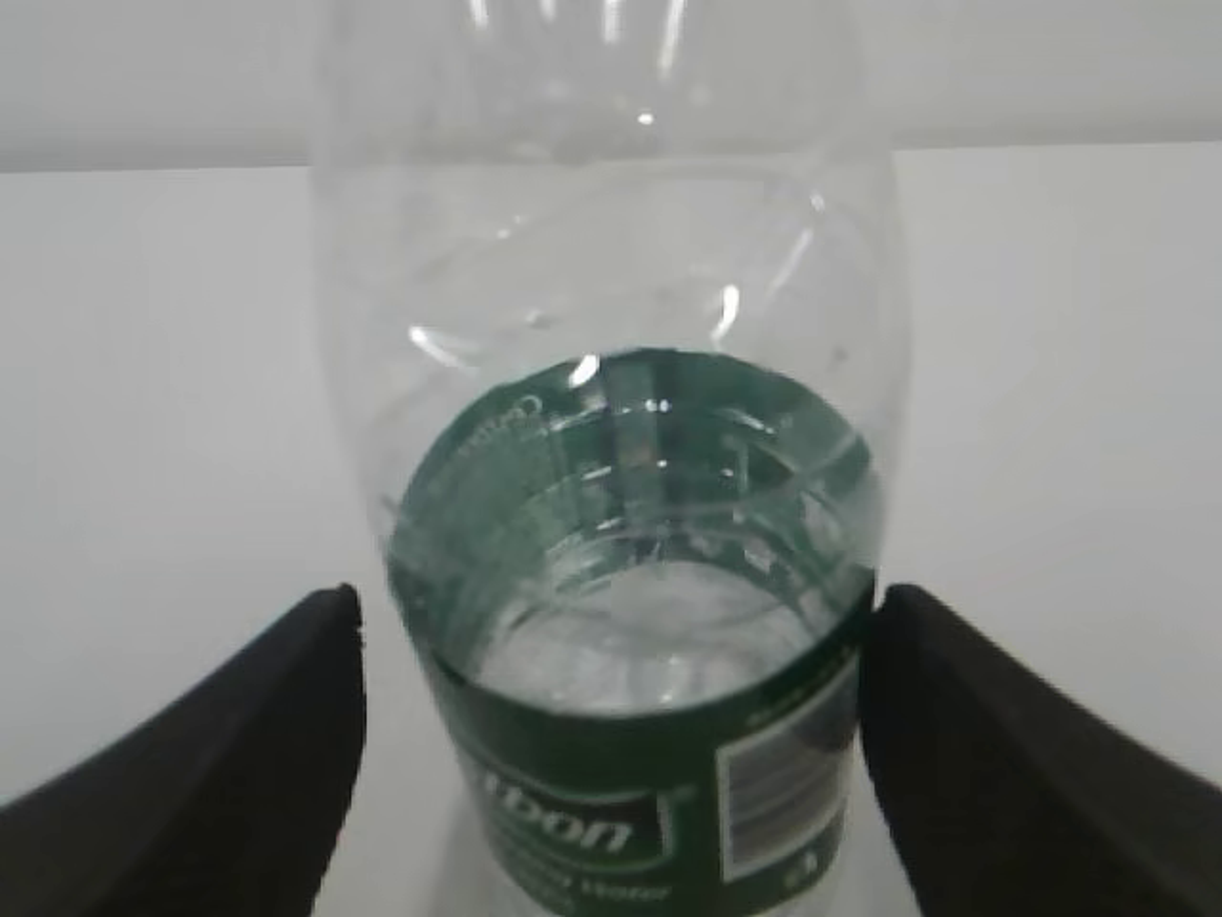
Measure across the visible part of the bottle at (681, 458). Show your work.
True size ≈ 13.7 cm
Edges: (356, 458), (894, 458)
Size in pixels = 894 - 356 = 538 px
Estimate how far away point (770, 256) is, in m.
0.31
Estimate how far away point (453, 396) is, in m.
0.26
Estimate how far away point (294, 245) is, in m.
0.35
